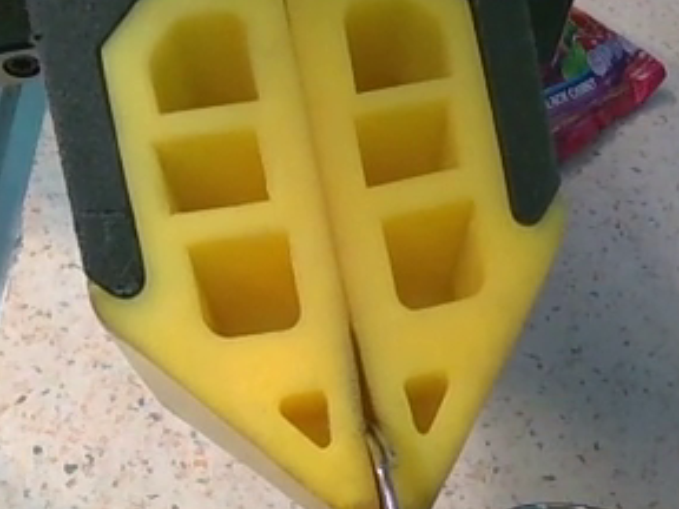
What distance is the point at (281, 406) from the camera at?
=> 3.8 inches
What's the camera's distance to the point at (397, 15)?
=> 4.0 inches
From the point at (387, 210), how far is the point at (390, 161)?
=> 0.3 inches
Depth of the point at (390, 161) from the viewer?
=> 4.0 inches
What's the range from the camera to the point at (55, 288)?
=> 13.3 inches
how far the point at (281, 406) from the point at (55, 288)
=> 10.3 inches
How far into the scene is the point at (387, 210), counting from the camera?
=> 3.8 inches
